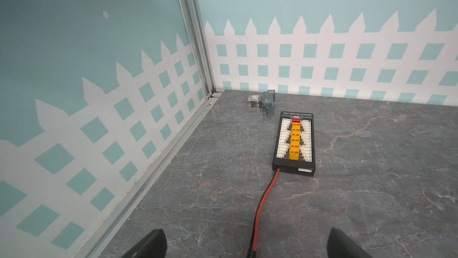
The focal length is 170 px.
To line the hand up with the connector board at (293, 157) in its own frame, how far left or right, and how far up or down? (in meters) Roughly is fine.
Shift 0.08 m to the right and 0.06 m down.
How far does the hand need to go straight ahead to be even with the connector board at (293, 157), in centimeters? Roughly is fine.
18 cm forward.
